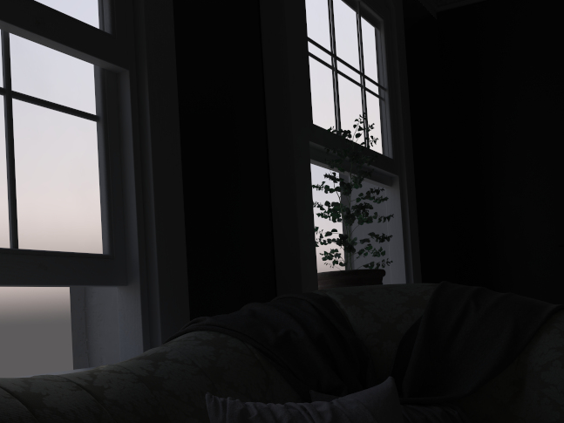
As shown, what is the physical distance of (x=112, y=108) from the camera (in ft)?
8.49

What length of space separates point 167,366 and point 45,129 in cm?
91

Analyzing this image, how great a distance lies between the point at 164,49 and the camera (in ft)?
9.06

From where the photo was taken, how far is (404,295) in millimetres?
2435

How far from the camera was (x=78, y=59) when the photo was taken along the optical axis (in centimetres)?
251

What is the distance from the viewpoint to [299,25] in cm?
384

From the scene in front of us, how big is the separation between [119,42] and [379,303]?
120 cm

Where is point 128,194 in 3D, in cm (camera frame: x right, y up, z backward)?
(-51, 6, -257)

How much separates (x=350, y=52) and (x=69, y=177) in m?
2.57

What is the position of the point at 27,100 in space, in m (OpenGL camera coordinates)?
(-0.75, 0.32, -2.27)

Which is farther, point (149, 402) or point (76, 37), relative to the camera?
point (76, 37)

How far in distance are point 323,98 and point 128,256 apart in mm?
1913

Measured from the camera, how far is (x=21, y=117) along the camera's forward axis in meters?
2.25

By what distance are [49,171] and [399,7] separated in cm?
360

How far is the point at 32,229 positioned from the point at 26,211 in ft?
0.18

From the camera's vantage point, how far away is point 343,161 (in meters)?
4.08

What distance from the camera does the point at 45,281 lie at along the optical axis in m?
2.21

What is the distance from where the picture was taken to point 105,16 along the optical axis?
101 inches

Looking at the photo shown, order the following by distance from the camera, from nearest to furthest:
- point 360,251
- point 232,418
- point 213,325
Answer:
point 232,418, point 213,325, point 360,251

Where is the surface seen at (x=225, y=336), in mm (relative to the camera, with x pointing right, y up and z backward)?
(-154, -338, -2076)

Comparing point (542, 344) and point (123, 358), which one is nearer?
point (542, 344)

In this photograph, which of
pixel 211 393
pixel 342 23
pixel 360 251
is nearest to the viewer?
pixel 211 393

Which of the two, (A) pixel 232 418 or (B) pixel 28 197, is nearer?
(A) pixel 232 418
